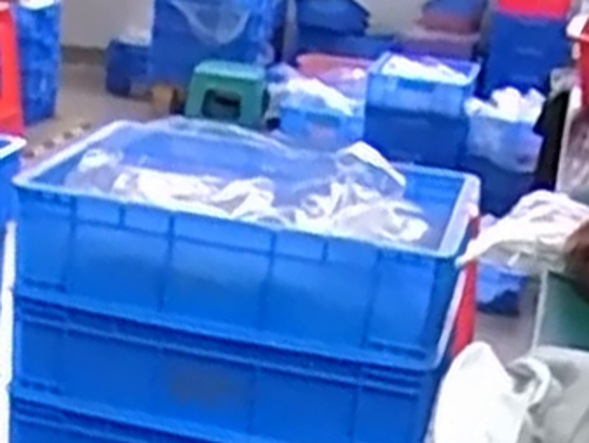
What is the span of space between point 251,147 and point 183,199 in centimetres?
16.6

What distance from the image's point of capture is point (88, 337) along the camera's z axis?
116.4 centimetres

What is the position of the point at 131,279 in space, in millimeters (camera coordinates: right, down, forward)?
(-145, 52, 1138)

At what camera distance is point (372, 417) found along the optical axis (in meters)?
1.133

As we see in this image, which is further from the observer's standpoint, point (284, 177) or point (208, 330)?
point (284, 177)

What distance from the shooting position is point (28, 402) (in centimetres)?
119.2

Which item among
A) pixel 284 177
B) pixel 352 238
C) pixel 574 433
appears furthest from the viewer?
pixel 284 177

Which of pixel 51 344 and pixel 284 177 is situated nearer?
pixel 51 344

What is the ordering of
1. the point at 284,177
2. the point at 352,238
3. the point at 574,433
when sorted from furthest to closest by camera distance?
the point at 284,177 → the point at 352,238 → the point at 574,433

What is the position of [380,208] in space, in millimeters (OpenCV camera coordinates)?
(80, -12, 1186)

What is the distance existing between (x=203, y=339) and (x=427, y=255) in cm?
22.4

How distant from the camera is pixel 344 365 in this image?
1125 millimetres

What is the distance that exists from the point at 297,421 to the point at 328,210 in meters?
0.208

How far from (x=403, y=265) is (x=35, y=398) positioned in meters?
0.371

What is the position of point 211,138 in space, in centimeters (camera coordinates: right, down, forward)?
(-9.0, -8.9, 138.4)

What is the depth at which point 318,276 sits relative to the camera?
111.4 centimetres

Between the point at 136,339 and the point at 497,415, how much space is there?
1.909 feet

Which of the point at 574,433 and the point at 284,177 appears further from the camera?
the point at 284,177

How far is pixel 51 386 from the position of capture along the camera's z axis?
1.176m

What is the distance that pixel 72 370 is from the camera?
3.850 feet

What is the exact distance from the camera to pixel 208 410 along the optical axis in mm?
1175

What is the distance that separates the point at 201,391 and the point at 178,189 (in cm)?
20.5

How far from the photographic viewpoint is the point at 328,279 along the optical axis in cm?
110.8
